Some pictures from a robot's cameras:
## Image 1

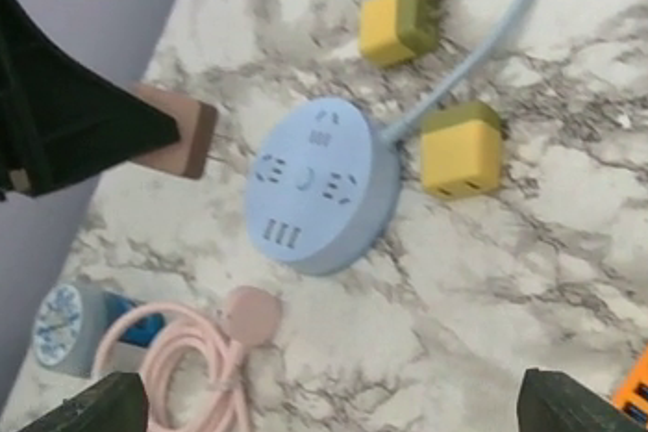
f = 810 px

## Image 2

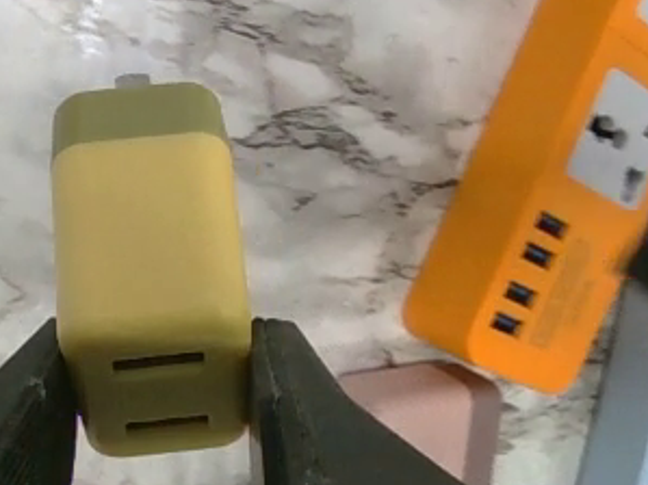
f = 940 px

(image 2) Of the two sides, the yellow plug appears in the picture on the left.
